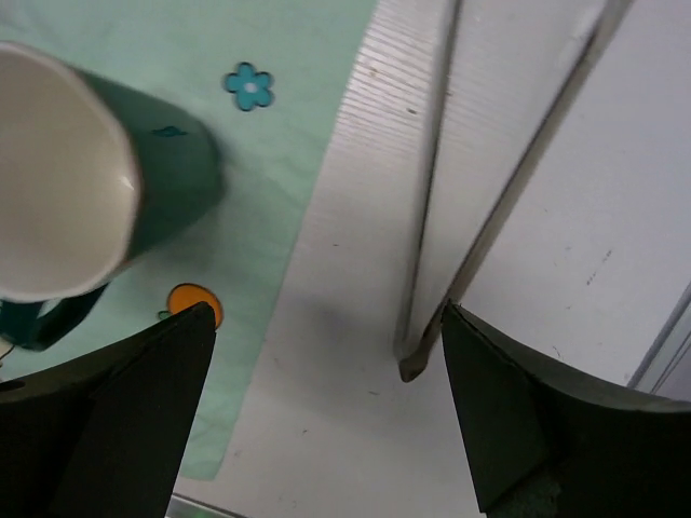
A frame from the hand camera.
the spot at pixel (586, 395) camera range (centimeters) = 7.2
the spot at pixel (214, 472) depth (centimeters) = 29.7
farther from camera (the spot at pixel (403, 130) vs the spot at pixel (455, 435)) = spot at pixel (455, 435)
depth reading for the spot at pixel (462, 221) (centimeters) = 24.4
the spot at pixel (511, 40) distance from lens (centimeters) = 21.9
